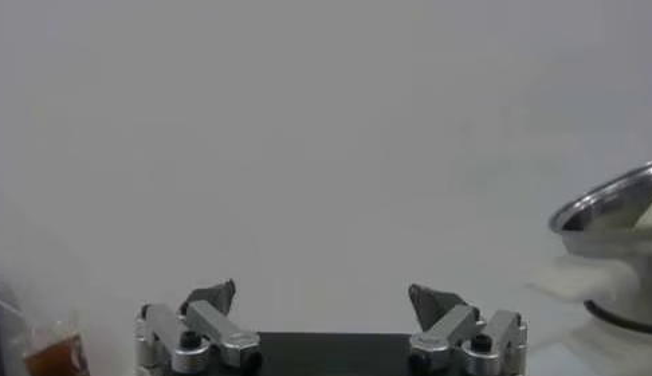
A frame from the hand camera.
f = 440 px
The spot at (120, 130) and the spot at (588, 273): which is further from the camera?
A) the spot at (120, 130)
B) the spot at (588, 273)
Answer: A
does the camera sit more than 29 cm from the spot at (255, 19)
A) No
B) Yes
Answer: B
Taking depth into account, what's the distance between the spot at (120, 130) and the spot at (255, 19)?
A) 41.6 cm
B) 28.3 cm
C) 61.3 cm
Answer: B
